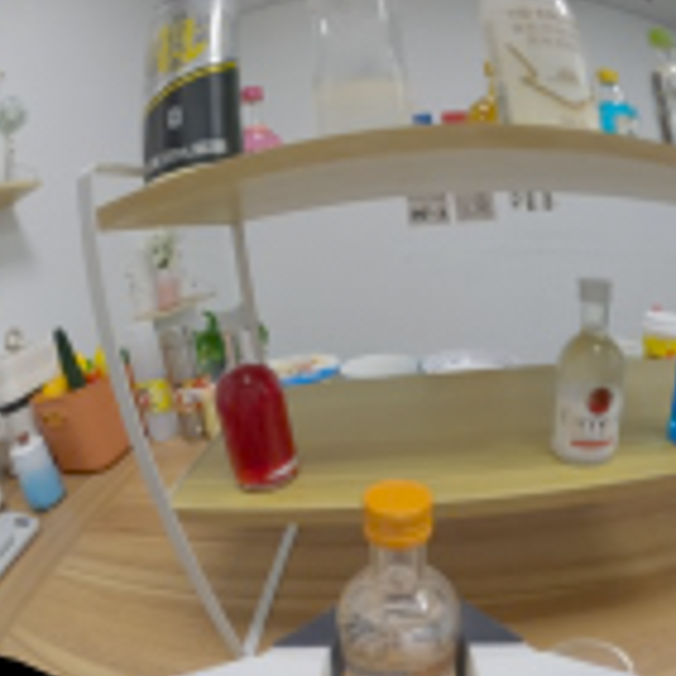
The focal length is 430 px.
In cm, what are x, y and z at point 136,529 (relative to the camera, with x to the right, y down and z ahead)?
(-26.5, 22.9, 44.9)

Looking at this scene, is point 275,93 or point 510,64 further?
point 275,93

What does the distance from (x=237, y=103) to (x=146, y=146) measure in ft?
0.168

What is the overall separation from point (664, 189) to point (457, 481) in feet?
0.817

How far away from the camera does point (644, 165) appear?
144 millimetres

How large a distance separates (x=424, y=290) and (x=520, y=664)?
1980 millimetres

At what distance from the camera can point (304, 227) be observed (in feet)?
6.581

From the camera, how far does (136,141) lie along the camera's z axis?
4.291ft

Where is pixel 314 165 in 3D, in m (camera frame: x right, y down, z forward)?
(-0.011, -0.072, 0.164)

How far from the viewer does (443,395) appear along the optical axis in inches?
12.52

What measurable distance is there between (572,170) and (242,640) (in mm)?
413

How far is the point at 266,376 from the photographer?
0.218m

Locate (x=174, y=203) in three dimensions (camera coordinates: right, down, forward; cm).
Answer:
(-7.9, -6.7, 18.5)

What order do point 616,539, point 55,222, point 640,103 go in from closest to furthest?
1. point 616,539
2. point 55,222
3. point 640,103

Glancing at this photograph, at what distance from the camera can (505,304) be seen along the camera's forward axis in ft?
6.332

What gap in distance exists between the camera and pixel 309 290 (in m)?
2.077

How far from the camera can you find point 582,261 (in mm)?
1806

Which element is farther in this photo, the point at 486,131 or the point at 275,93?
the point at 275,93

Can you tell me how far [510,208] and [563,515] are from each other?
5.809 ft

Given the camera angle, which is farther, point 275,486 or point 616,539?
point 616,539

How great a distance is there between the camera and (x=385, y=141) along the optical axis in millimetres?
153

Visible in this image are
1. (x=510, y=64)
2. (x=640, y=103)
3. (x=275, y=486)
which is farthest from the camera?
(x=640, y=103)

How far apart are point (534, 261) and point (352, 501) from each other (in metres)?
1.955
